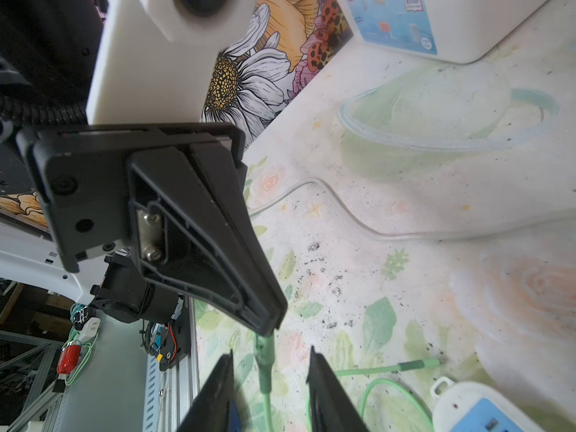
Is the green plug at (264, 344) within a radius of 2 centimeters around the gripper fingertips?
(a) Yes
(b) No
a
